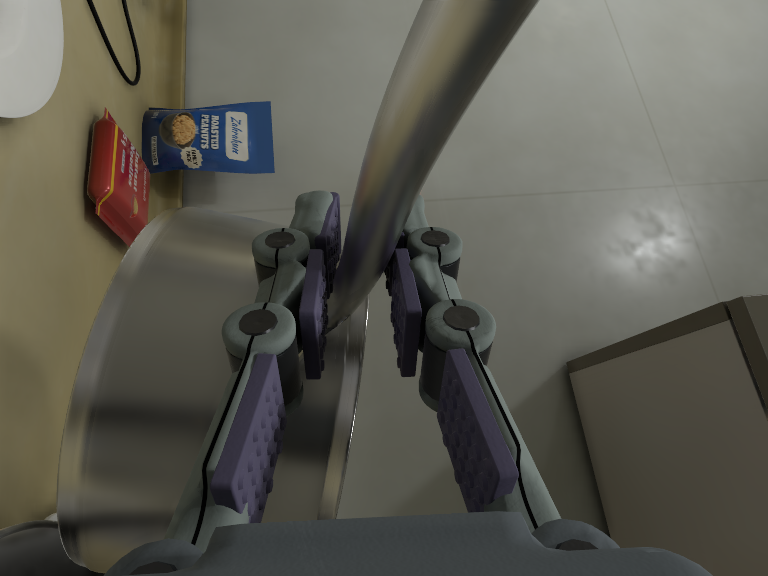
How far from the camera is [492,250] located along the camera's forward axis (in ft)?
2.54

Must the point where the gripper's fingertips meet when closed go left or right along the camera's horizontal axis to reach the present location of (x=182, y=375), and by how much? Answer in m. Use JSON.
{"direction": "left", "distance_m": 0.060}

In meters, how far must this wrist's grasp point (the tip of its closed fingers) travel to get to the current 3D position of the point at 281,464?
0.08

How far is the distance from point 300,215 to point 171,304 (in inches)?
2.51

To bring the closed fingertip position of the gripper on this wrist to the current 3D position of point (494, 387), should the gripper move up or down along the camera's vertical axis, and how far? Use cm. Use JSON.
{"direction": "down", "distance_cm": 3.1}

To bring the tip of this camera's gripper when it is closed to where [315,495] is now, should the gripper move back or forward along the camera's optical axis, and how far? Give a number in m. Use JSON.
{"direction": "forward", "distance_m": 0.021}

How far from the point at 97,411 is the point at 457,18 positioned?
0.504ft

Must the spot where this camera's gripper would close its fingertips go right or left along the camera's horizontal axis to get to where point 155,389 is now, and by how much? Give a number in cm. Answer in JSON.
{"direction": "left", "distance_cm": 6.8}

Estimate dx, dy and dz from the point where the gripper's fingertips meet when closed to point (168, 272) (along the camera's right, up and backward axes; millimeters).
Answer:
(-71, -6, -28)

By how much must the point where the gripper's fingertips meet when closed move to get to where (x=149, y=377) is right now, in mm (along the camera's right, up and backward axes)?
(-70, -41, -12)

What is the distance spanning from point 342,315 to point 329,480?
0.203 feet

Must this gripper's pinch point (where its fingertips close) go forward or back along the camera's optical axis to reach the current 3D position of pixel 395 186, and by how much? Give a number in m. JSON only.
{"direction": "back", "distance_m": 0.051}

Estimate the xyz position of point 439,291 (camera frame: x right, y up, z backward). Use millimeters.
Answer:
(13, -1, -108)

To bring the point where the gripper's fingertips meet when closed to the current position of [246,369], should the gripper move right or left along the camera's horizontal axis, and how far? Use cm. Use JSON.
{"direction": "left", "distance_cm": 1.8}

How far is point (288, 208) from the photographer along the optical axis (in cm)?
76.3

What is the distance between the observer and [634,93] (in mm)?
926

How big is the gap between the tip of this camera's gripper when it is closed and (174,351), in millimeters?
73

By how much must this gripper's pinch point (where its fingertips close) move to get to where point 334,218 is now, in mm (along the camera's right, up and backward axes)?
(-7, 10, -1)

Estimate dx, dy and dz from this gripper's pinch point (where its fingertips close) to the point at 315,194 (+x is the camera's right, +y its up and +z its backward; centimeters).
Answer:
(-1.3, 1.7, -0.1)

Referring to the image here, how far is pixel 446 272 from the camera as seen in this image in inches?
4.77
